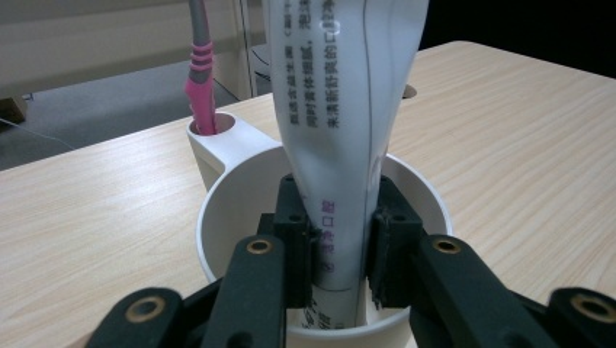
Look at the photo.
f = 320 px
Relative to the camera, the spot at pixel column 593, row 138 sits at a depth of 30 cm.
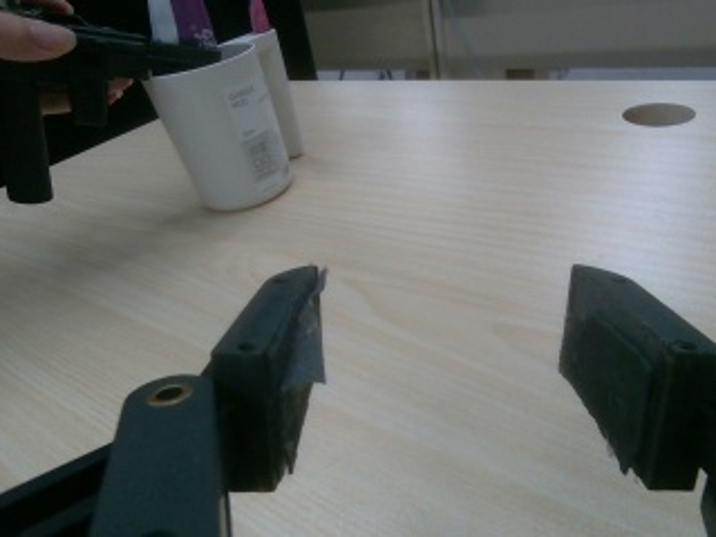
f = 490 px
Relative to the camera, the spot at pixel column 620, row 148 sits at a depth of 32 cm.
